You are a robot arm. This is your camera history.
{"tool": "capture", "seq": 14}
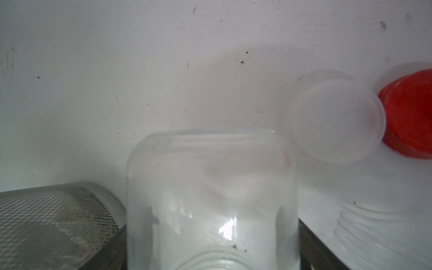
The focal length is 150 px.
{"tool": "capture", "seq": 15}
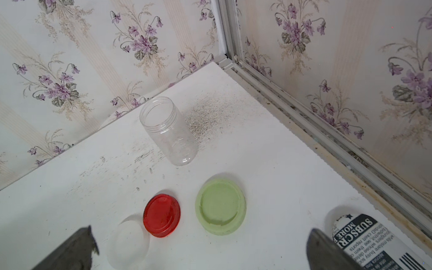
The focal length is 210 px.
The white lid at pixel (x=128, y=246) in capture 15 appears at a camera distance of 337 millimeters.
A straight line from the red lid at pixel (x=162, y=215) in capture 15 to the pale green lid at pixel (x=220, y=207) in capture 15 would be 97 millimeters long.
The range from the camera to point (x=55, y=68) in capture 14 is 230 millimeters.
